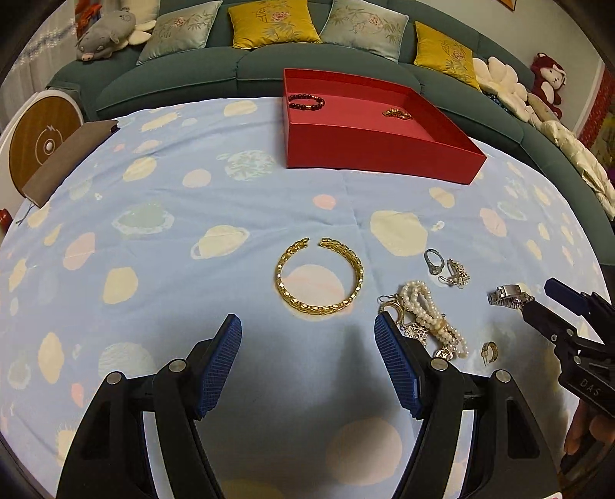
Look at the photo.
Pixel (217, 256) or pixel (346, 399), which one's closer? pixel (346, 399)
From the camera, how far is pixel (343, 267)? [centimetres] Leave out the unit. 16.7
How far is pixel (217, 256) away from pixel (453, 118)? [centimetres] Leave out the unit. 105.6
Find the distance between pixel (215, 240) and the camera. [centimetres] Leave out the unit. 16.7
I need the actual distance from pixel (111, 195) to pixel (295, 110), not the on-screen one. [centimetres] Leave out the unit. 26.8
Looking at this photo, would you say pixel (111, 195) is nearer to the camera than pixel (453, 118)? Yes.
